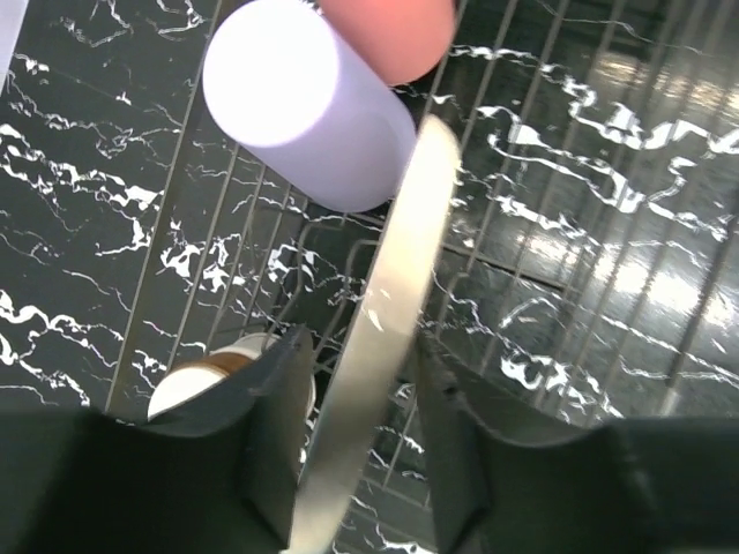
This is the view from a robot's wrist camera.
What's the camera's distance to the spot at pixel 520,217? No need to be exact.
0.30 metres
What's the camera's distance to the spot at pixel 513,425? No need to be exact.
0.07 metres
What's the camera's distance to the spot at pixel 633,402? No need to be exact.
0.29 metres
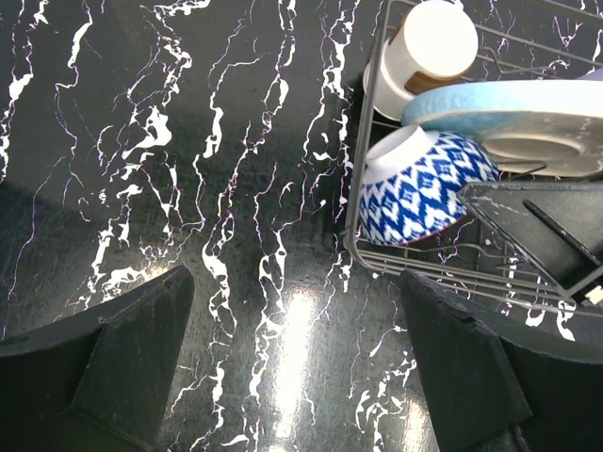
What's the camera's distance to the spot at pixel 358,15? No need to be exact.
0.40 metres
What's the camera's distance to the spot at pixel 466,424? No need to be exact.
0.09 metres
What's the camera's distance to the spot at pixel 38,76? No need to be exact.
0.33 metres
